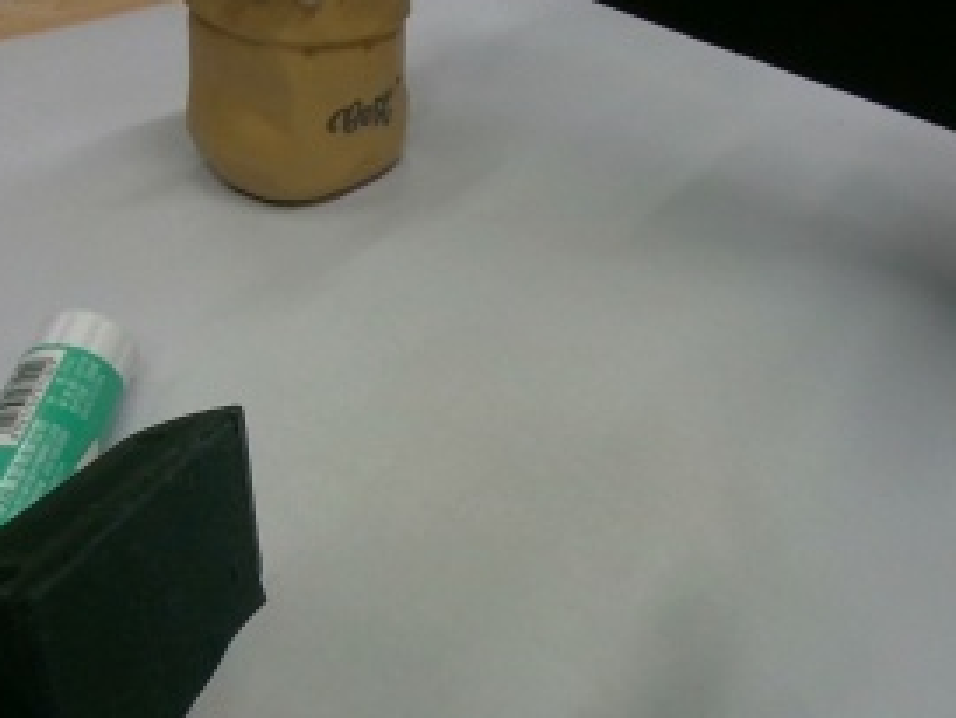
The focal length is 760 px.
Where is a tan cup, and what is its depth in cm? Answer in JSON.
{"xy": [295, 50], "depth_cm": 25.0}
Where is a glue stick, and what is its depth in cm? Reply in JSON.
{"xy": [47, 422], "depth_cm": 17.5}
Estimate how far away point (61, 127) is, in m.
0.306
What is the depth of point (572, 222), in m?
0.308
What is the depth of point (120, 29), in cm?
37.8
